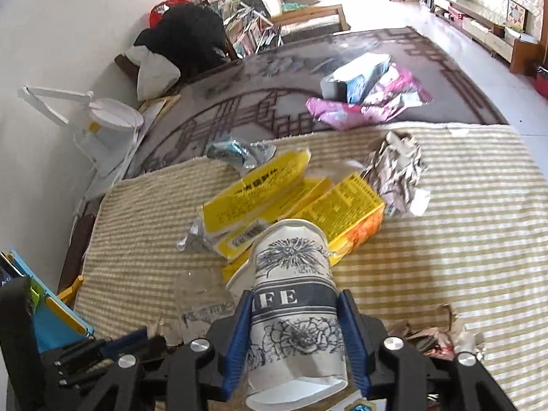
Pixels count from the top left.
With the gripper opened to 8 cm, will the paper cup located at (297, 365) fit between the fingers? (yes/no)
Yes.
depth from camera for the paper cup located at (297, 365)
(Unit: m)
0.088
